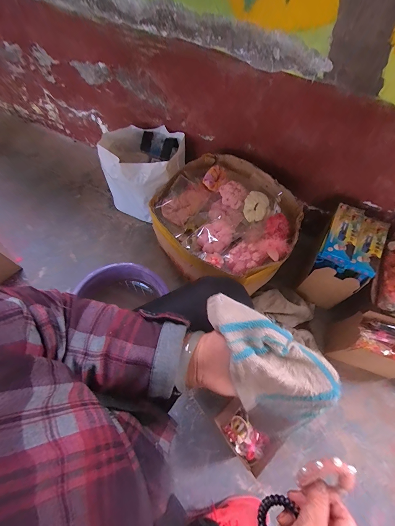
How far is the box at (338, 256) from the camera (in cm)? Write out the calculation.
Endpoints: (363, 210), (315, 306)
Physical size ≈ 32.3 cm
Size in the image = √((363 - 315)² + (306 - 210)²) = 107 px
Focal length ≈ 260 px
Distance = focal length · physical size / size in the image = 260 · 32.3 / 107 = 78.5 cm
